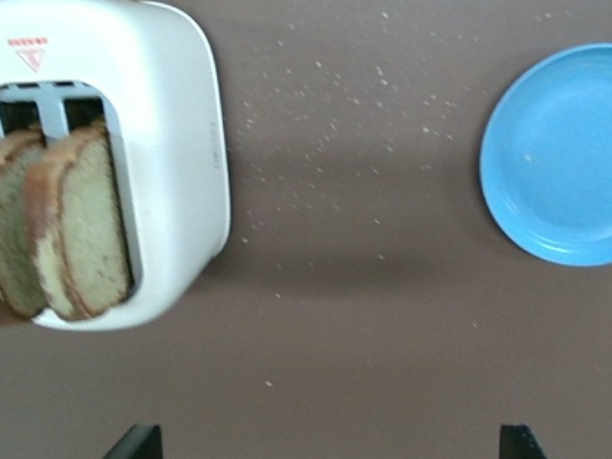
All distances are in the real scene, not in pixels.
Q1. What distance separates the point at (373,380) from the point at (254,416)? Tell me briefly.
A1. About 13.5 cm apart.

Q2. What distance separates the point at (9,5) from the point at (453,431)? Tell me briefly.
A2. About 54.3 cm apart.

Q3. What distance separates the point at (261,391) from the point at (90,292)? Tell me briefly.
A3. About 30.3 cm apart.

